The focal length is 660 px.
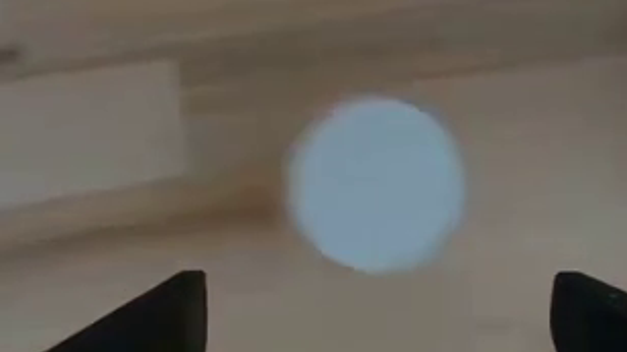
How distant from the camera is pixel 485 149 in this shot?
240mm

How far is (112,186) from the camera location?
9.12 inches

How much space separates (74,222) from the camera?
9.12 inches

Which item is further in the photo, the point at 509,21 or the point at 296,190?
the point at 509,21

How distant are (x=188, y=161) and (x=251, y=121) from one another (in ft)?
0.09

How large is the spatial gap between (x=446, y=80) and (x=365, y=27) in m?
0.04

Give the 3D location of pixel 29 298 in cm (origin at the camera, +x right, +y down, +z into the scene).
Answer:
(-10.0, 4.3, 23.2)

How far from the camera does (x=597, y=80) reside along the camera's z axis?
0.791ft

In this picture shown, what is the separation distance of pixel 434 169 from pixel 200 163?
0.10 metres

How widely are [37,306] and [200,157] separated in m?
0.08

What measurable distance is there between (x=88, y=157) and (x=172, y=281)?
0.14 meters

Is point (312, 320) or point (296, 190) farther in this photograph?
point (312, 320)

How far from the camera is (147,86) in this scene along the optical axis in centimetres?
23.0

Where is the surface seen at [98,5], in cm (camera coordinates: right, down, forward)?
(-7.3, -5.8, 22.7)

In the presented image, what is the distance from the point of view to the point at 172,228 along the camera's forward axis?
0.768 feet

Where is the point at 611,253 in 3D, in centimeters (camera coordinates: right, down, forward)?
(11.3, 2.9, 24.6)

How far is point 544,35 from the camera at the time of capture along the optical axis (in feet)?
0.78

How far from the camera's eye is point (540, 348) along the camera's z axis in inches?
9.69

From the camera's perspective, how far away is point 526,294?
9.62 inches

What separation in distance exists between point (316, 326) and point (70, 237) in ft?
0.30
